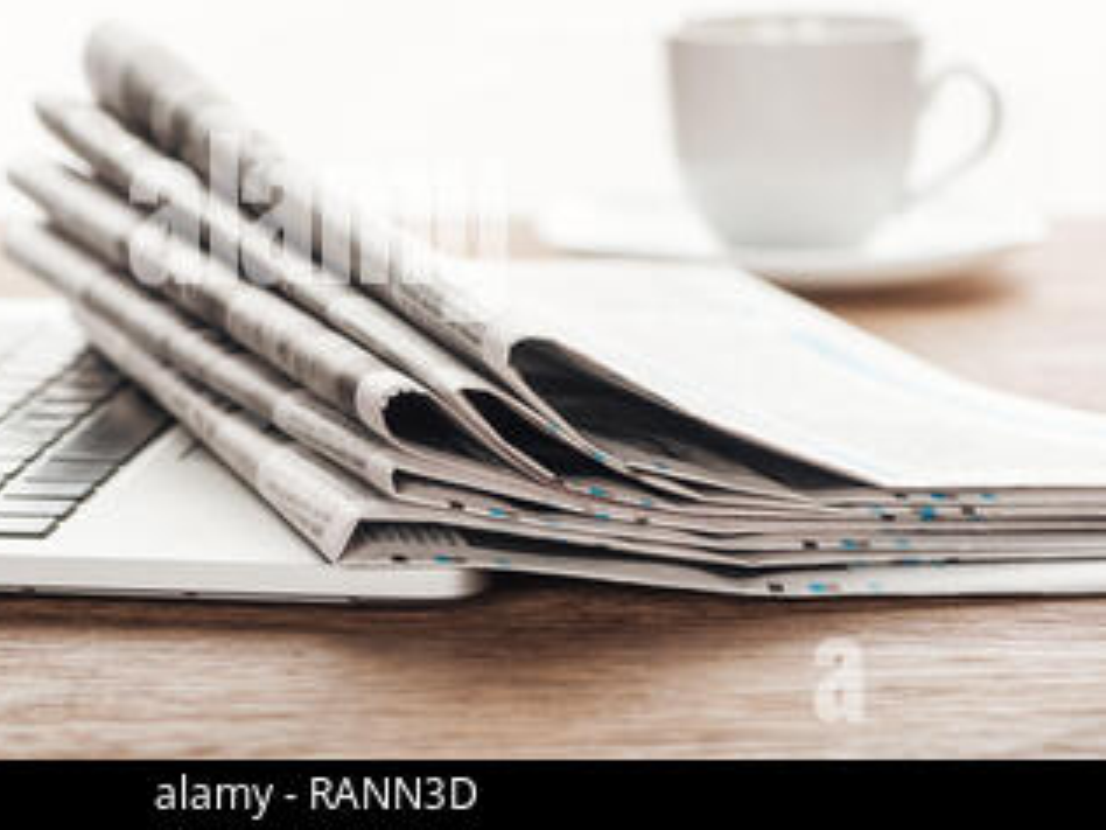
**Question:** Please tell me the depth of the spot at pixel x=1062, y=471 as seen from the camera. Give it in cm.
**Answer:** The camera is 61.1 centimetres from the spot at pixel x=1062, y=471.

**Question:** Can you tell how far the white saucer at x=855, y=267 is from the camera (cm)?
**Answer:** Somewhere near 85.8 centimetres.

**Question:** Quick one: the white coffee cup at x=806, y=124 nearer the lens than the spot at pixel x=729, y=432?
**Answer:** No

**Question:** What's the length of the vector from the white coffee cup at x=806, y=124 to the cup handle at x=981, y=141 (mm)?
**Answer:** Around 81 millimetres.

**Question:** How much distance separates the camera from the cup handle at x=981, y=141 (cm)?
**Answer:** About 93.6 centimetres from the camera.

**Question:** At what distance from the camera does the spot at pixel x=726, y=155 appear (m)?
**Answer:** I'd say 0.898 metres.

